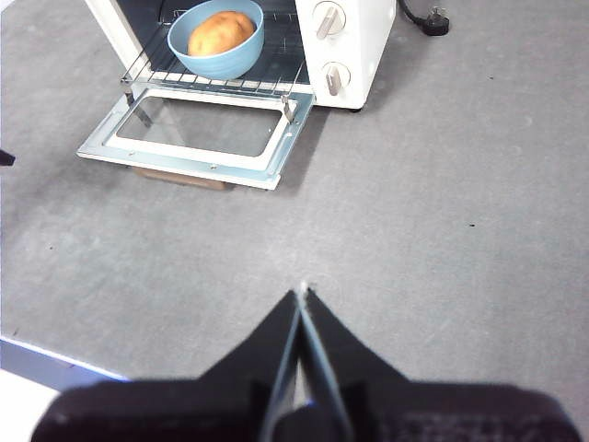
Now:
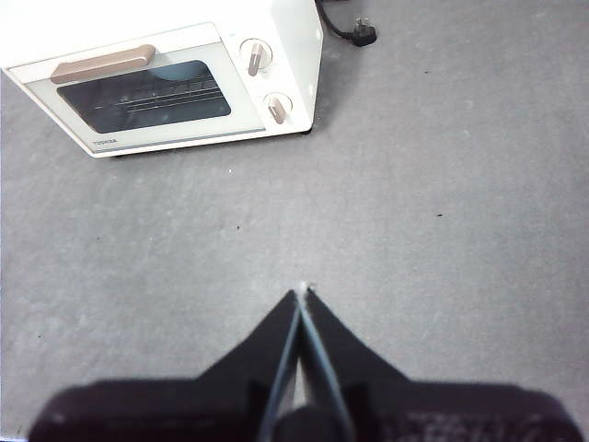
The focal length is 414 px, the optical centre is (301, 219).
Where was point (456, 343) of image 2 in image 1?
[459, 353]
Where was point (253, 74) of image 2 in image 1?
[321, 37]
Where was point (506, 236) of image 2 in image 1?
[534, 262]
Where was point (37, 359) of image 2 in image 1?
[44, 269]
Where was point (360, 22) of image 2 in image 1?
[436, 11]
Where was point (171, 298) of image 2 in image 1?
[186, 242]
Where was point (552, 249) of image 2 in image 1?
[577, 285]
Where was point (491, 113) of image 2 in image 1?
[549, 136]
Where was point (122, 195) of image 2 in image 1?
[158, 130]
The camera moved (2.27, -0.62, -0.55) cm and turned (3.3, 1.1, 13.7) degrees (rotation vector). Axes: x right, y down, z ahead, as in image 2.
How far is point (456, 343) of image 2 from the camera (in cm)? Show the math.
In image 1: (459, 353)
Lens distortion: small
Without the rotation = (459, 353) rotated by (-3.3, -1.1, -13.7) degrees = (483, 337)
Parallax in x = 483 − 456 = 27 px
Pixels from centre = 483 − 301 = 182 px
Depth = (focal length × move right − pixels from centre × move ahead) ÷ parallax = (414 × 2.27 − 182 × (-0.55)) ÷ 27 = (939.78 − (-100.1)) ÷ 27 = 1039.88 ÷ 27 = 38.5 cm
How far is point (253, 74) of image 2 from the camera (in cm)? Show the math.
In image 1: (321, 37)
Lens distortion: small
Without the rotation = (321, 37) rotated by (-3.3, -1.1, -13.7) degrees = (273, 66)
Parallax in x = 273 − 253 = 20 px
Pixels from centre = 273 − 301 = -28 px
Depth = (focal length × move right − pixels from centre × move ahead) ÷ parallax = (414 × 2.27 − (-28) × (-0.55)) ÷ 20 = (939.78 − 15.4) ÷ 20 = 924.38 ÷ 20 = 46.2 cm
